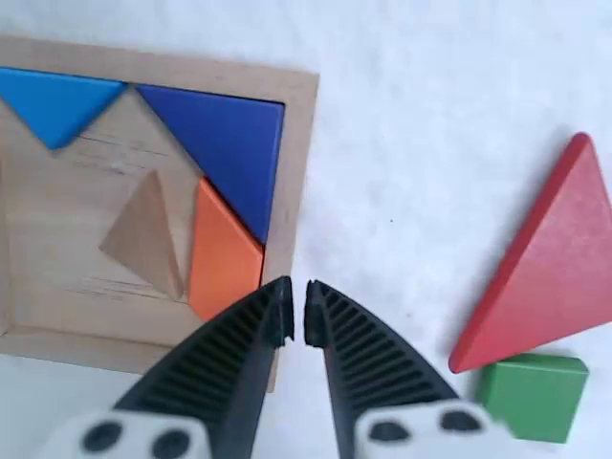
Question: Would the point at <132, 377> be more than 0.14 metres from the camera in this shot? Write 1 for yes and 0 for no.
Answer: 1

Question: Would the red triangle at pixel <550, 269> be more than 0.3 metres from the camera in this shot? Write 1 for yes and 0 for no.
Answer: 0

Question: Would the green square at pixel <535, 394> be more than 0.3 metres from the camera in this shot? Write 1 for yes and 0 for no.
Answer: 0

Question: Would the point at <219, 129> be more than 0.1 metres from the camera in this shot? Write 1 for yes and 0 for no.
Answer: 1

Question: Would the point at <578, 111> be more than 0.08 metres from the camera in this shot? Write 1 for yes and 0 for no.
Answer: 1

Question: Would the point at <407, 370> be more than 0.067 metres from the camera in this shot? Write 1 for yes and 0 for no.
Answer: 1

